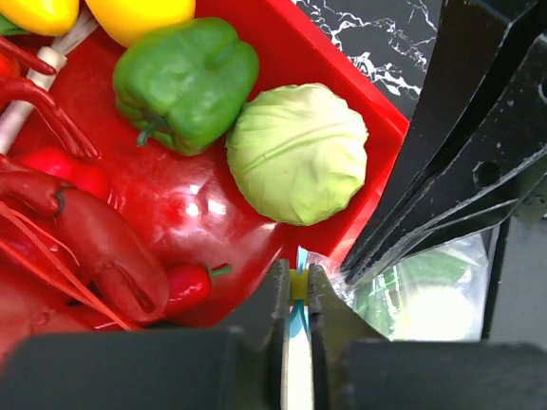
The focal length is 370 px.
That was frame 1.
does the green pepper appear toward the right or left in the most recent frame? left
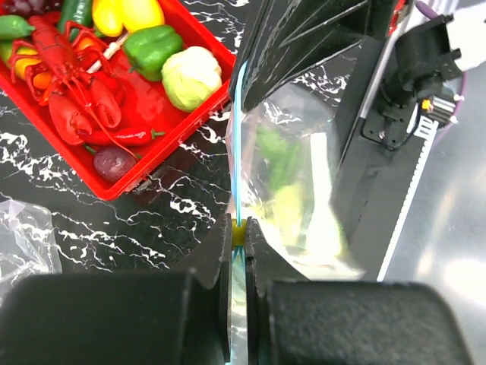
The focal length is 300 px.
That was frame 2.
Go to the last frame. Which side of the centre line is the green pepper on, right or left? left
